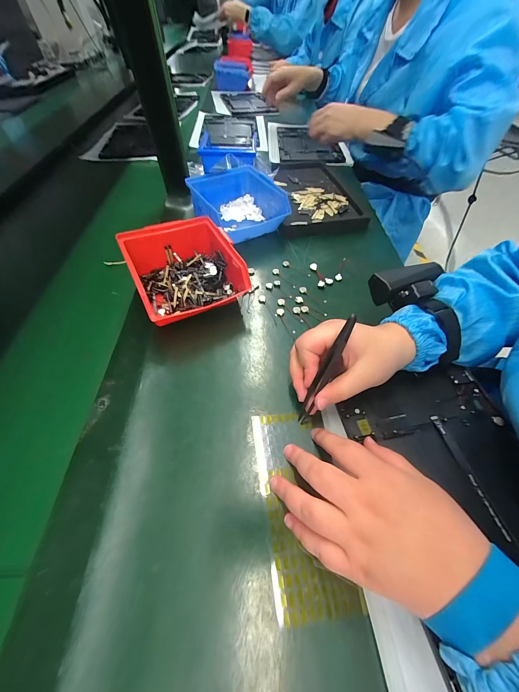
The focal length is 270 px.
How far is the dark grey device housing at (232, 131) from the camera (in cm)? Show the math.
Edges: (201, 130), (257, 135)
Real size across the line of sight ≈ 15.5 cm
Size in pixels = √((257 − 201)² + (135 − 130)²) = 56 px
Distance = focal length × real size / size in pixels = 270 × 15.5 / 56 = 74.7 cm
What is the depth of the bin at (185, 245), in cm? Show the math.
Edges: (134, 283), (235, 248)
Real size across the line of sight ≈ 13.5 cm
Size in pixels = √((235 − 134)² + (283 − 248)²) = 107 px
Distance = focal length × real size / size in pixels = 270 × 13.5 / 107 = 34.1 cm
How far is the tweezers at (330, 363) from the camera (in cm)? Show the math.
Edges: (354, 315), (301, 423)
Real size across the line of sight ≈ 10.9 cm
Size in pixels = √((354 − 301)² + (423 − 315)²) = 120 px
Distance = focal length × real size / size in pixels = 270 × 10.9 / 120 = 24.5 cm
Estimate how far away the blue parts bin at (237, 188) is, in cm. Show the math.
Edges: (195, 215), (285, 191)
Real size across the line of sight ≈ 15.3 cm
Size in pixels = √((285 − 195)² + (215 − 191)²) = 93 px
Distance = focal length × real size / size in pixels = 270 × 15.3 / 93 = 44.4 cm
